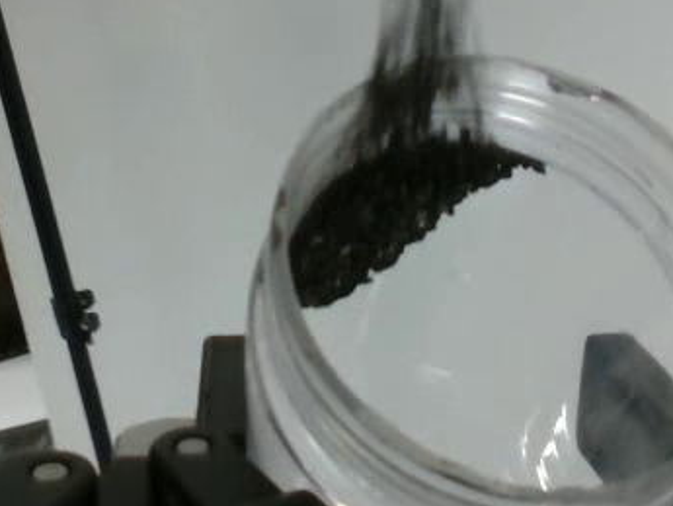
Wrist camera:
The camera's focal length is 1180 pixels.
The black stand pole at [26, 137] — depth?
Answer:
87.7 centimetres
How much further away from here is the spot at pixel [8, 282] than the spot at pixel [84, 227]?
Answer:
71.3 centimetres
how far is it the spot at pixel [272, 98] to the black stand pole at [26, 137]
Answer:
25.4 centimetres
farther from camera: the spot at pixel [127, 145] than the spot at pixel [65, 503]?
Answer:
yes
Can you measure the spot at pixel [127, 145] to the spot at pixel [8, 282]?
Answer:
80.7 centimetres
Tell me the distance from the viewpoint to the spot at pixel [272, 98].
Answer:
105.3 centimetres
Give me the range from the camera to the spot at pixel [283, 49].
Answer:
104.5 centimetres
